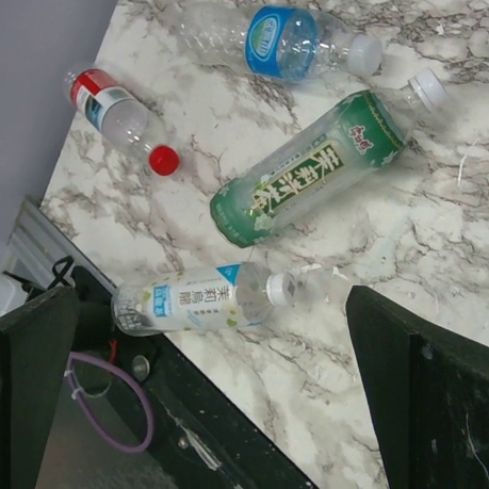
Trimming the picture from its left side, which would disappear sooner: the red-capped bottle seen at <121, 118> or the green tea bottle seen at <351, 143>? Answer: the red-capped bottle
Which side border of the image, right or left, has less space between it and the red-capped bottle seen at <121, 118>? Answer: left
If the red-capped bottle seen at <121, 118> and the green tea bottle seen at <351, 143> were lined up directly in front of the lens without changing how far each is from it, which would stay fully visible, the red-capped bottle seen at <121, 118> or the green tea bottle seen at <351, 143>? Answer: the green tea bottle
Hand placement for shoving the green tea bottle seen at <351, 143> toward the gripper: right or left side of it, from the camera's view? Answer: right
